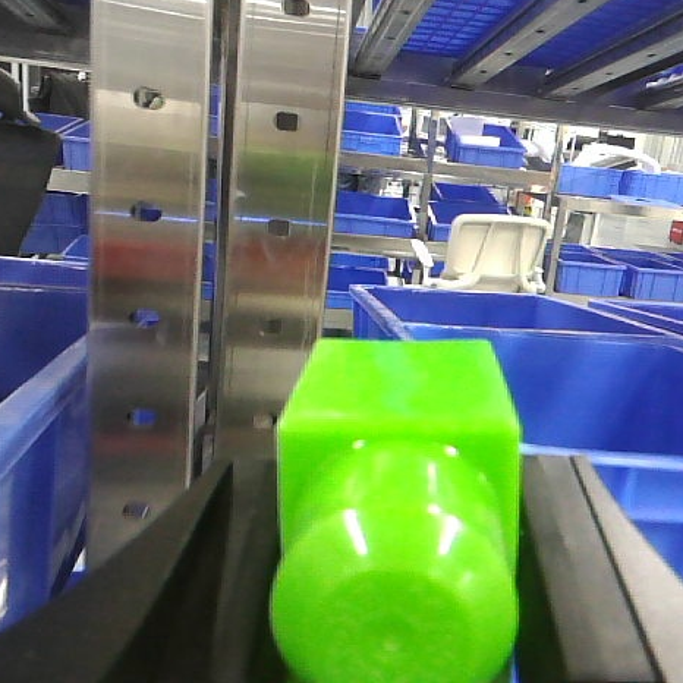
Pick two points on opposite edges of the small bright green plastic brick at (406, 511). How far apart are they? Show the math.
True span ≈ 3.1 cm
Edge pixels: (279, 511), (519, 511)
Span in pixels = 519 - 279 = 240 px
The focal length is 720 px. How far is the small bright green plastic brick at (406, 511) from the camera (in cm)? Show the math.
Depth = focal length × true span / span in pixels = 720 × 3.1 / 240 = 9.3 cm
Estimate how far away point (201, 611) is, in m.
0.094
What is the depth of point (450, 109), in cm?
109.7
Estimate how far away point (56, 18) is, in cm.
86.4
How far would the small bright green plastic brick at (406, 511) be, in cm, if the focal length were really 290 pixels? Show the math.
Depth = focal length × true span / span in pixels = 290 × 3.1 / 240 = 3.7 cm
